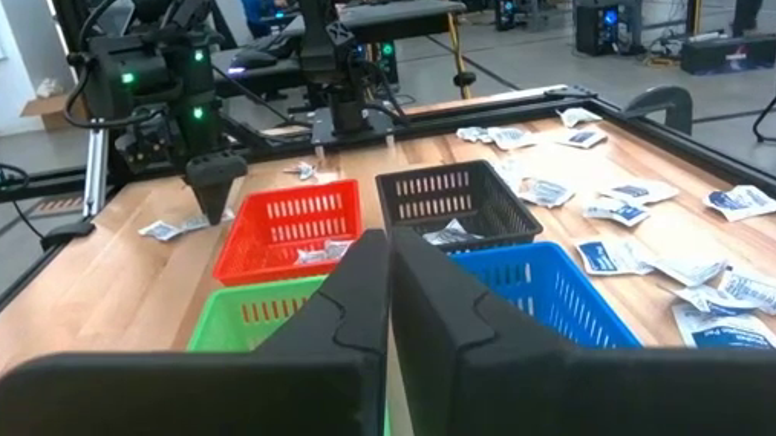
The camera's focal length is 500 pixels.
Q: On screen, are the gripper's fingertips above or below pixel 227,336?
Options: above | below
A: above
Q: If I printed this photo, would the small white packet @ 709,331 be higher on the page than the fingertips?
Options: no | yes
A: no
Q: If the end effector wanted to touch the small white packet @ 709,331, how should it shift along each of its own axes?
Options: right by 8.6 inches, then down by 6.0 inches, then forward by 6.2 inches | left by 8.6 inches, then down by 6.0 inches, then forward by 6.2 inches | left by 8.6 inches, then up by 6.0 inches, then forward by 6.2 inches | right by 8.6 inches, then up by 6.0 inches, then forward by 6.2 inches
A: right by 8.6 inches, then down by 6.0 inches, then forward by 6.2 inches
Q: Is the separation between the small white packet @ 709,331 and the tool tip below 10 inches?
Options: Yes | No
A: No
